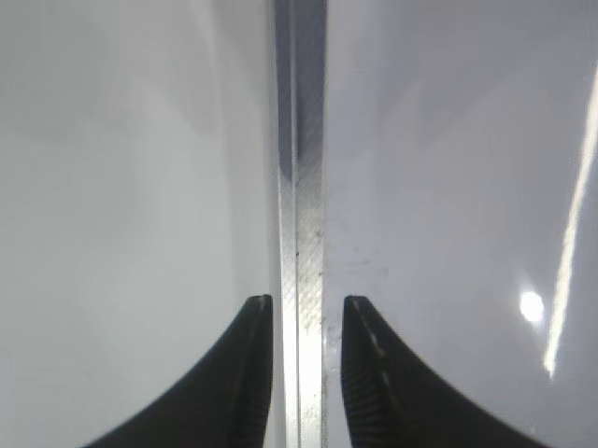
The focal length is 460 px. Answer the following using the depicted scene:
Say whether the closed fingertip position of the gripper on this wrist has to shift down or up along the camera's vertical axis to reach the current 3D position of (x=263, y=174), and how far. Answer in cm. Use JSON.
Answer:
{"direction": "up", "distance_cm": 4.3}

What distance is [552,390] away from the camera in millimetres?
219

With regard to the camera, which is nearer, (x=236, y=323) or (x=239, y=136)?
(x=236, y=323)

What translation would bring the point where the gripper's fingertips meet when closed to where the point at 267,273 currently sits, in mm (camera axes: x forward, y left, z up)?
(50, 14, 8)

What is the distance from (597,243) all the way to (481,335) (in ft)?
0.20

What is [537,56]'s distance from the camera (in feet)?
0.51

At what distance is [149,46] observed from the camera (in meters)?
0.13

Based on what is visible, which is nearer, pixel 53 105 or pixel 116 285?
pixel 53 105

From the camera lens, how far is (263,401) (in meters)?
0.10

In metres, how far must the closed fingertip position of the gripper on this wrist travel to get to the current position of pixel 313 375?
0.08

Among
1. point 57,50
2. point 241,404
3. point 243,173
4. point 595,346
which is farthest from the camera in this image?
point 595,346

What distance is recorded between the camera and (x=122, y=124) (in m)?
0.14

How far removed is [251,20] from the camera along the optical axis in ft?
0.45

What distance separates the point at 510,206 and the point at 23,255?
17.3 centimetres

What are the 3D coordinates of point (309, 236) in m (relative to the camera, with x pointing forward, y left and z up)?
(0.167, -0.004, -0.010)

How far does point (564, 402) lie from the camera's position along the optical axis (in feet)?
0.73

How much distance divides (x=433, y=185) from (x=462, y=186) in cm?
1.1

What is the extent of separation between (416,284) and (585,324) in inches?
3.44

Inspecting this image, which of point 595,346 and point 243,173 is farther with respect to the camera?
point 595,346

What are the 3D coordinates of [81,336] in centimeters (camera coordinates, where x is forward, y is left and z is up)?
(16.8, 7.9, -4.7)

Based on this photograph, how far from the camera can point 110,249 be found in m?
0.16

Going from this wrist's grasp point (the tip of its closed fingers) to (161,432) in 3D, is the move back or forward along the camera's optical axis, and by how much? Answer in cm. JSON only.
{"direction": "back", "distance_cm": 5.7}

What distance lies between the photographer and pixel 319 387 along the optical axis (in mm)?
194

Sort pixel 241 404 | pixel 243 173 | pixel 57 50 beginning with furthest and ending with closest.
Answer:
pixel 243 173
pixel 57 50
pixel 241 404

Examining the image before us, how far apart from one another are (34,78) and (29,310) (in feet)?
0.26

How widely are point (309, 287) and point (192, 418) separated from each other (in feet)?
0.36

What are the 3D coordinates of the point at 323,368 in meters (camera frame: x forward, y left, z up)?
(0.191, -0.010, -0.066)
